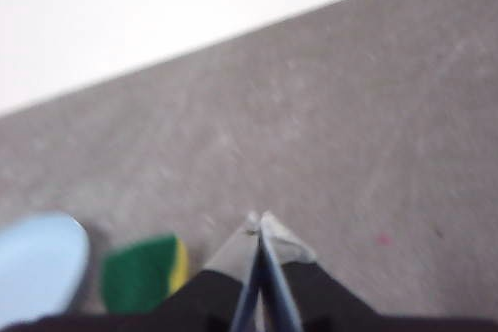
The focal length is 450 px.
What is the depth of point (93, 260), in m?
0.429
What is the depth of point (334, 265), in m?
0.321
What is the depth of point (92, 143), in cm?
65.0
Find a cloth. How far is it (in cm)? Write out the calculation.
Pixel: (142, 272)
Edges: (100, 291), (188, 260)
Span in the image = √((188 − 100)² + (291 − 260)²) = 93 px
Actual span ≈ 7.4 cm
Depth = focal length × actual span ÷ span in the image = 450 × 7.4 ÷ 93 = 35.8 cm
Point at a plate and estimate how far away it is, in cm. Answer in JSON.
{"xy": [9, 287], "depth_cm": 43.1}
